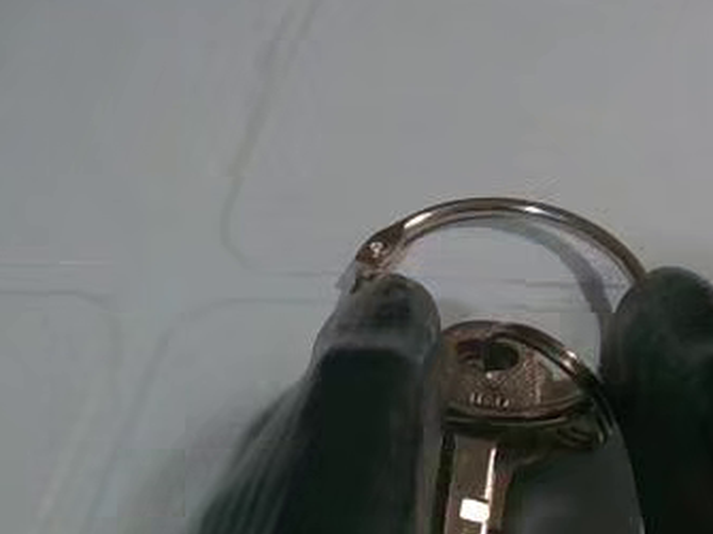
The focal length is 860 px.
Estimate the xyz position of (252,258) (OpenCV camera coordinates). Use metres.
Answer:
(-0.014, -0.001, 0.120)

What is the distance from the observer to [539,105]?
0.469ft

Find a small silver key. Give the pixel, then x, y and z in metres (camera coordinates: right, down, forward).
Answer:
(477,513), at (0.014, 0.028, 0.097)

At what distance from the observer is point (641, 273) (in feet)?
0.387

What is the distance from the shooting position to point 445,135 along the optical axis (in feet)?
0.449

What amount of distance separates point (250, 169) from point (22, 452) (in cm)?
5.1

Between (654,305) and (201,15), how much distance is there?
0.101m

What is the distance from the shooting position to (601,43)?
0.156 metres

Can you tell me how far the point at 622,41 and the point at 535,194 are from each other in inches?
1.92

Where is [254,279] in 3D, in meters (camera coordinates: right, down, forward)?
(-0.013, 0.002, 0.117)

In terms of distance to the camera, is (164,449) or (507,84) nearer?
(164,449)

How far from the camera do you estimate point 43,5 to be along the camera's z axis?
156 millimetres

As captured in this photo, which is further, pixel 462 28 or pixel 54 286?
pixel 462 28

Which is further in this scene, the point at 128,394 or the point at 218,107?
the point at 218,107

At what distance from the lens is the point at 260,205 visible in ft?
0.414

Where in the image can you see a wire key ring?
(501, 226)

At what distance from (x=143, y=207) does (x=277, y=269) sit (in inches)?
0.89

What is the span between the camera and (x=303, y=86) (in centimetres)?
14.4

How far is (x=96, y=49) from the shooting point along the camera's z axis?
0.149m
